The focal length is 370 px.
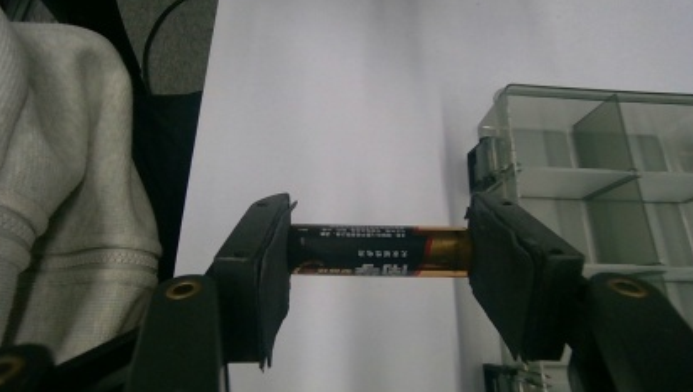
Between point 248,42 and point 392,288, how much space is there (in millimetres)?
185

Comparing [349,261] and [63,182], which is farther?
[63,182]

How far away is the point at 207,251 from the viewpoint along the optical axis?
20.1 cm

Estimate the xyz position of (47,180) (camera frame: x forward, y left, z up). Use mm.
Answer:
(191, 157, 8)

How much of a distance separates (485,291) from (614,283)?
0.03m

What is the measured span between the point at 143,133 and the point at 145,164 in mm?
29

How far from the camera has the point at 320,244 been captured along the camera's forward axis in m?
0.09

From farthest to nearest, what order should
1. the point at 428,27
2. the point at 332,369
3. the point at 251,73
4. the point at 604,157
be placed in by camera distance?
the point at 428,27 > the point at 251,73 > the point at 604,157 > the point at 332,369

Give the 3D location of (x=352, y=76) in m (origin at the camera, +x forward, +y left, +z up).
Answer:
(0.243, -0.004, 0.079)

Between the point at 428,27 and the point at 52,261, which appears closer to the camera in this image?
the point at 52,261

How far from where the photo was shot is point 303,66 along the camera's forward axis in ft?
0.80

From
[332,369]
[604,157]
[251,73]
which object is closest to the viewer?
[332,369]

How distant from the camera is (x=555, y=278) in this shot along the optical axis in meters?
0.06

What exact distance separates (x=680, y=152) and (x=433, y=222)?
173 millimetres

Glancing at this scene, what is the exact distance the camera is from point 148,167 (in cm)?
29.4

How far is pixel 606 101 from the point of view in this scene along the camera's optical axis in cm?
20.6

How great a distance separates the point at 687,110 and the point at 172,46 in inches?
42.52

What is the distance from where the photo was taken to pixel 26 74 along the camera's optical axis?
210 millimetres

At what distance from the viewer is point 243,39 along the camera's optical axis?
248 millimetres

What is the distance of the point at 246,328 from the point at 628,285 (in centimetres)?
6.7

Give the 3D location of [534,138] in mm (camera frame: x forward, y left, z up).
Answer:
(235, -121, 37)

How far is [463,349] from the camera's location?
7.60 inches
